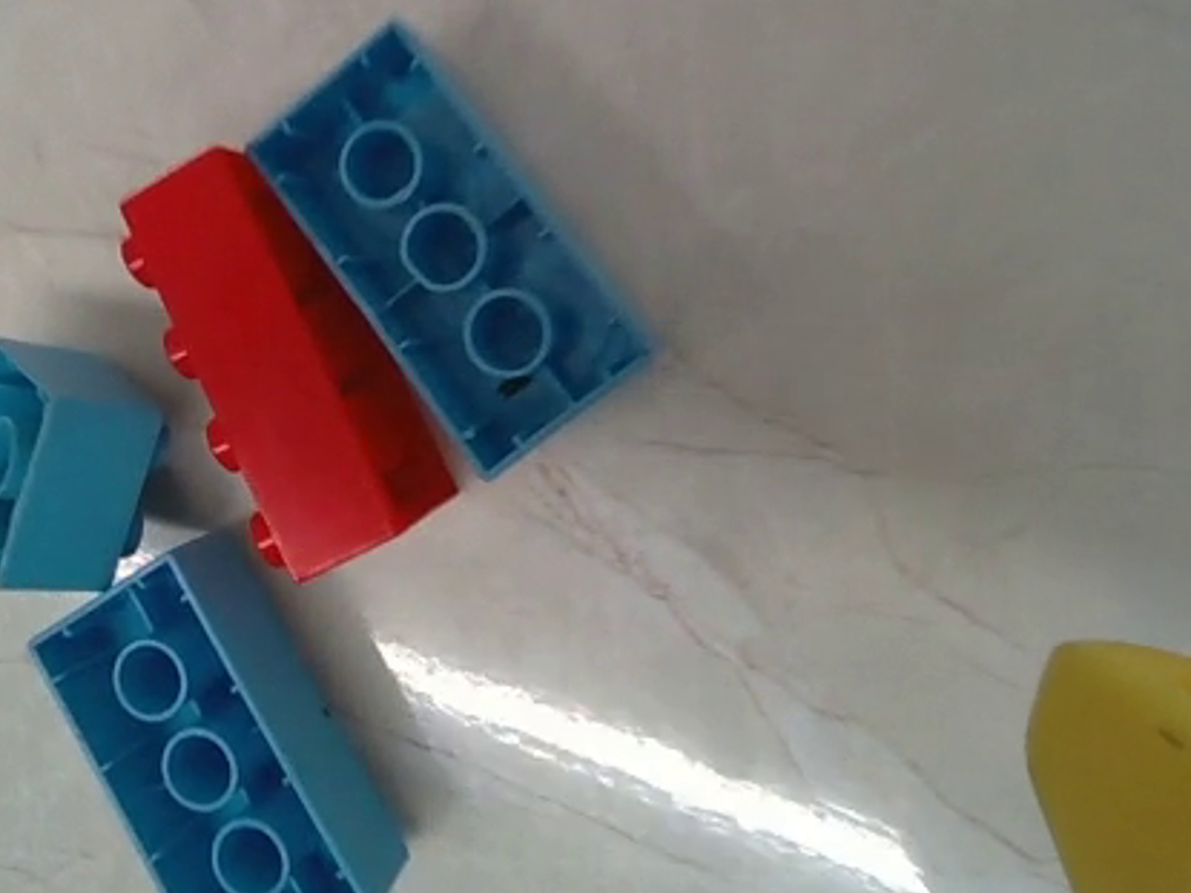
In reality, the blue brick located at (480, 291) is 3.1 cm wide.
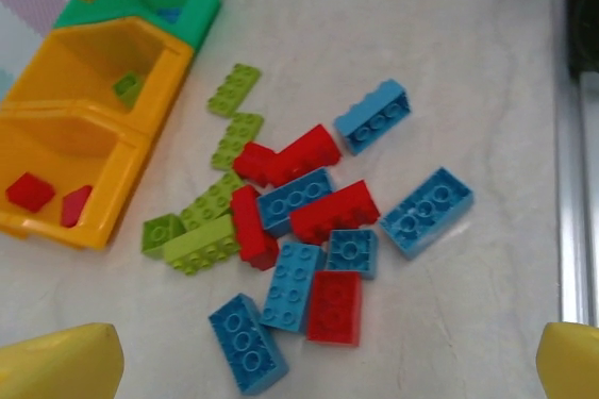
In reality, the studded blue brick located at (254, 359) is 3.5 cm wide.
